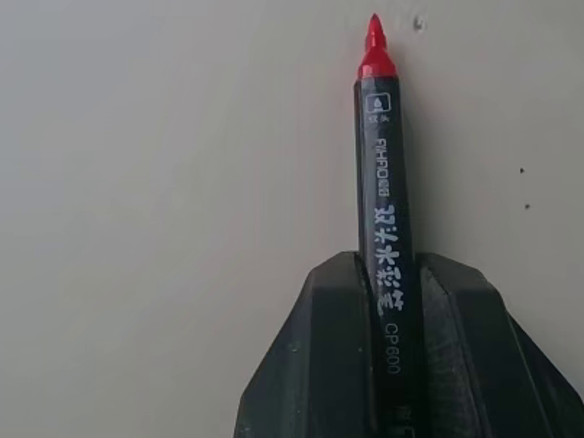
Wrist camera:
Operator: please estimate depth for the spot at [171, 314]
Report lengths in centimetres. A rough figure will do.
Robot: 10 cm
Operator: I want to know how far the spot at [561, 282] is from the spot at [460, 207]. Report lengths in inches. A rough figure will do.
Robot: 1 in
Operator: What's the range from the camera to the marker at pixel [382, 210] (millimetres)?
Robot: 97 mm
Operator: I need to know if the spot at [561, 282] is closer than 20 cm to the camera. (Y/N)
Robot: Y
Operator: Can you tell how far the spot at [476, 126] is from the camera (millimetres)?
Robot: 118 mm
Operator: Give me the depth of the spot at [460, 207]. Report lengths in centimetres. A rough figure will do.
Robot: 11 cm
